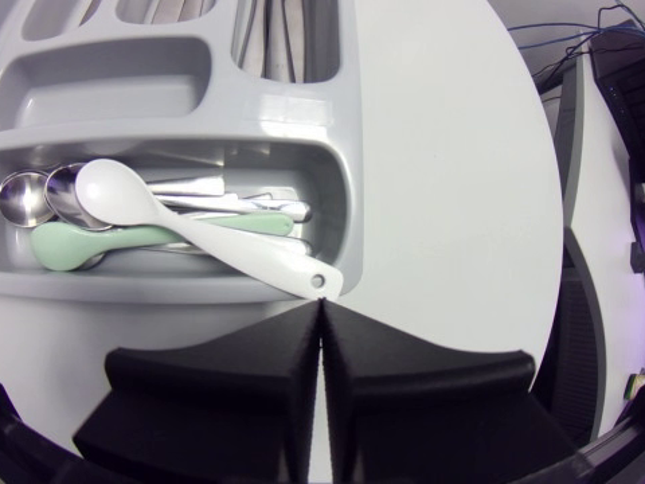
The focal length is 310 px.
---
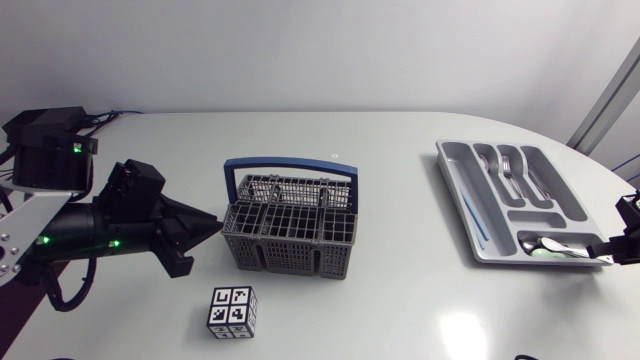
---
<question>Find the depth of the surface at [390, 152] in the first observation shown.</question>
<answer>18.8 centimetres</answer>
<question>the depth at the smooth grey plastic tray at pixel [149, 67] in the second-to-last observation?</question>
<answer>11.8 centimetres</answer>
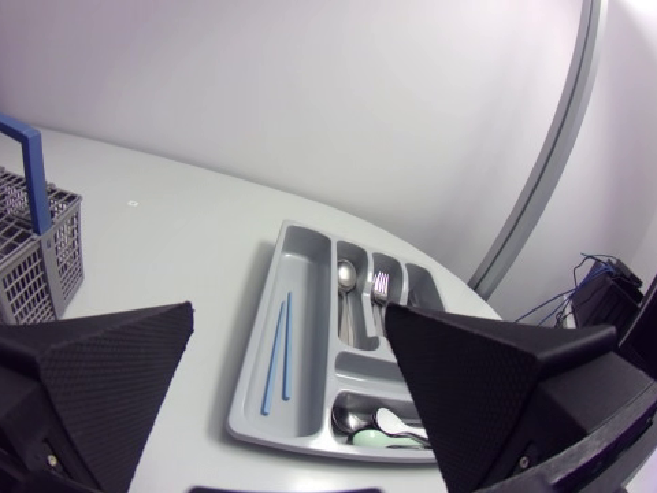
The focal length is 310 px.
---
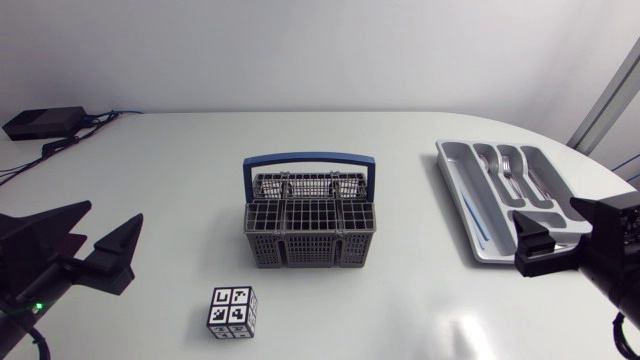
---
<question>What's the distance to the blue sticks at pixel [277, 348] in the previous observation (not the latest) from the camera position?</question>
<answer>34.9 centimetres</answer>
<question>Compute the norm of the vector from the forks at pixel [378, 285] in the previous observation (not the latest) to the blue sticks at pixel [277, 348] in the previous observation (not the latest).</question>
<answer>23.5 centimetres</answer>
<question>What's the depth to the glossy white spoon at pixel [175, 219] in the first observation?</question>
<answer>12.0 centimetres</answer>
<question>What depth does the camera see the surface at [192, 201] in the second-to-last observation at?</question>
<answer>56.2 centimetres</answer>
